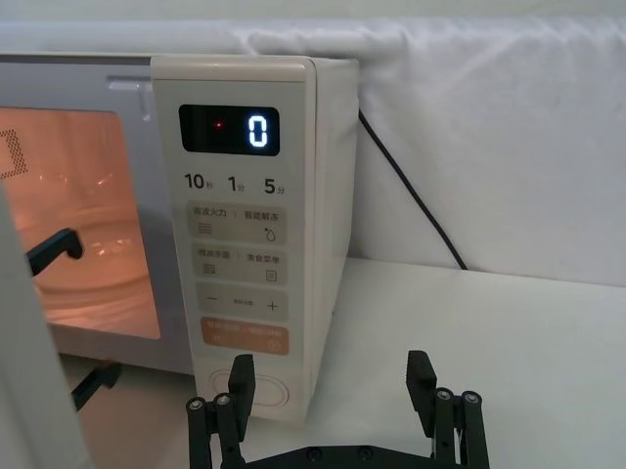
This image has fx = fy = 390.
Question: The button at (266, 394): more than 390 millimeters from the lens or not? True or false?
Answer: false

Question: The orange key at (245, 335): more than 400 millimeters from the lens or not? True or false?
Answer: false

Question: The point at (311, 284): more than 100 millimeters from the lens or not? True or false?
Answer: true

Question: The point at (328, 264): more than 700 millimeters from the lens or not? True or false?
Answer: false

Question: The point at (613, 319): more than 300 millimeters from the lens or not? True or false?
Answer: true

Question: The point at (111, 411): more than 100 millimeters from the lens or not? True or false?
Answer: true

